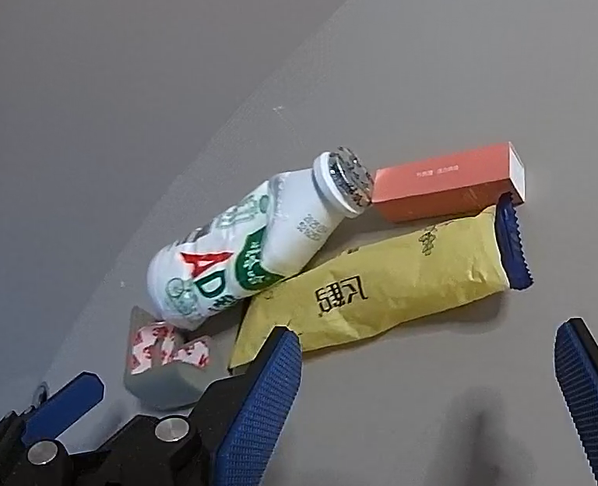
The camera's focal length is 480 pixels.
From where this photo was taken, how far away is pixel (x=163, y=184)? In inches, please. 16.2 in from the camera.
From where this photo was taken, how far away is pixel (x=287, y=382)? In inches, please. 4.5 in from the camera.
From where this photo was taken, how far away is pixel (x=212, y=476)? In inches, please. 3.0 in from the camera.
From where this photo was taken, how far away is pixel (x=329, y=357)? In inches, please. 8.3 in from the camera.
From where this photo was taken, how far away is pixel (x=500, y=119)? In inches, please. 8.3 in from the camera.
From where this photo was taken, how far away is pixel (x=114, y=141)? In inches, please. 14.7 in from the camera.
